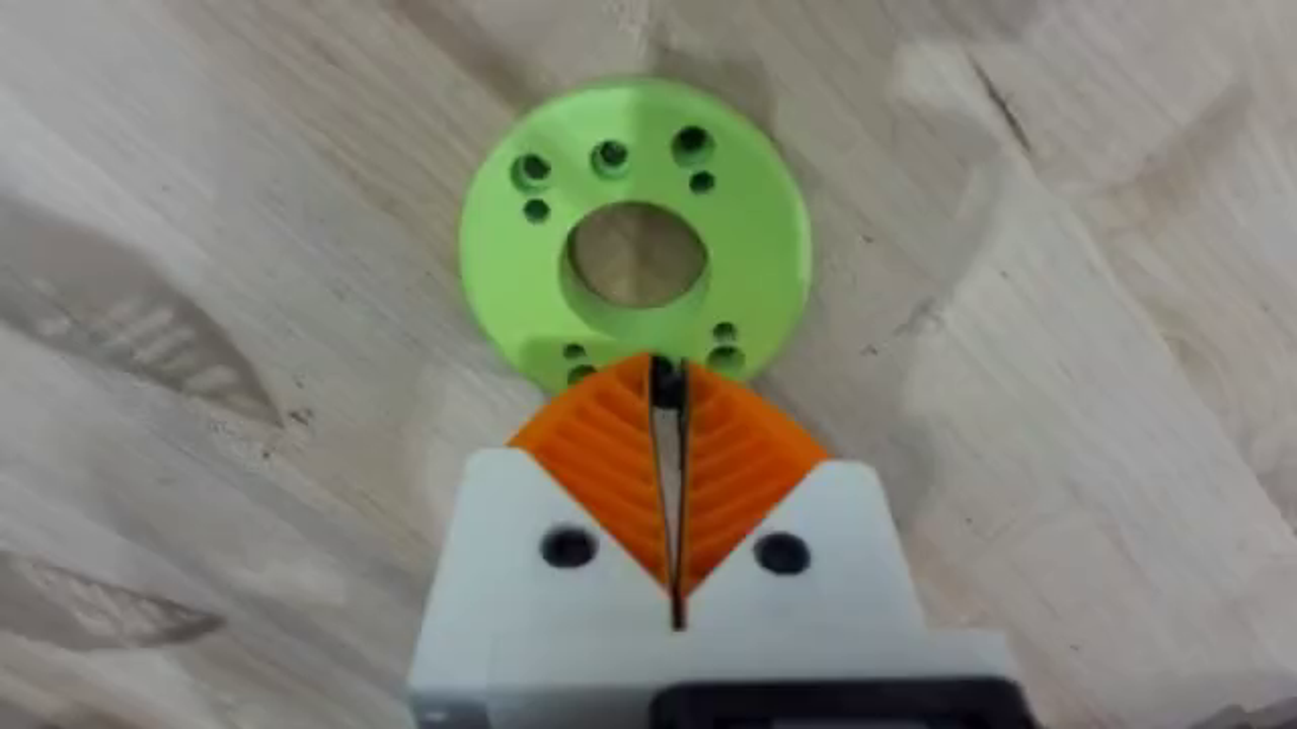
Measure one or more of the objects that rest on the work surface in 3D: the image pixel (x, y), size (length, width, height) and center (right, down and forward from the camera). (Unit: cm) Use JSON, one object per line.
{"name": "green plastic ring", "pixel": [675, 146], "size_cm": [8.5, 7.1, 3.0], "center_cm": [-0.5, -3.3, 18.6]}

